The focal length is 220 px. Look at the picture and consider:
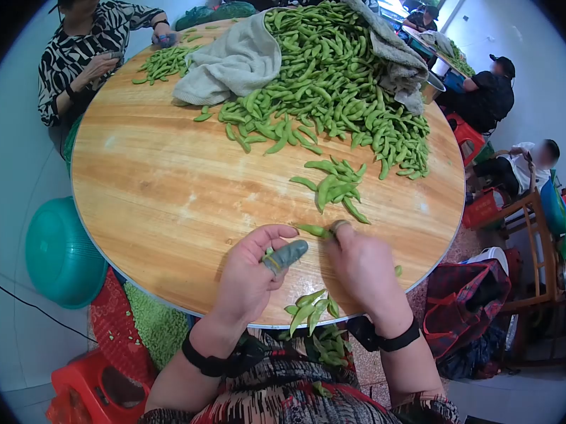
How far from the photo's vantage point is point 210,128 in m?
0.38

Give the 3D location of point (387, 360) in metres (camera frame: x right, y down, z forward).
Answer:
(0.154, 0.216, 0.237)

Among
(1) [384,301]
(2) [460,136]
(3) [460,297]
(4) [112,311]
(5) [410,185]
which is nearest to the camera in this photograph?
(1) [384,301]

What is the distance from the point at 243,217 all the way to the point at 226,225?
0.091ft

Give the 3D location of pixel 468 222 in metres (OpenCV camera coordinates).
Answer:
(1.445, 0.047, 1.238)

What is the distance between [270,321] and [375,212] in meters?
0.25

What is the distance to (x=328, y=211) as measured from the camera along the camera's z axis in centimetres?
34.5

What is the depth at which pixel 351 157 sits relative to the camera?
395 millimetres

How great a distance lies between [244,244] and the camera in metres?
0.25

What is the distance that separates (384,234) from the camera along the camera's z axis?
1.132 ft

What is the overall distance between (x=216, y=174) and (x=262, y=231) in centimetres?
14.5

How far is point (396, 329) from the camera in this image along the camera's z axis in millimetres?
218

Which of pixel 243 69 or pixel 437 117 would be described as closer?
pixel 243 69

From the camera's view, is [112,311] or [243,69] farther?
[112,311]

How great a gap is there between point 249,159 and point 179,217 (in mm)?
150

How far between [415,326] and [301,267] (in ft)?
0.62

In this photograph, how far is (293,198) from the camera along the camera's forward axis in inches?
13.62

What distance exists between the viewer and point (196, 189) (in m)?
0.33

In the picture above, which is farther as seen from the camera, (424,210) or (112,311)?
(112,311)

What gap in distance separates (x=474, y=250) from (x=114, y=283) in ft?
7.55

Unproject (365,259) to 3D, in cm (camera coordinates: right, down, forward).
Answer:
(10.0, 5.7, 24.6)

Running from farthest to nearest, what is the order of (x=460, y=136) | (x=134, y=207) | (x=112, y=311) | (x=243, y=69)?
(x=460, y=136) → (x=112, y=311) → (x=243, y=69) → (x=134, y=207)

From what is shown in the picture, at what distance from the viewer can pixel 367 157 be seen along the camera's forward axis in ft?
1.32
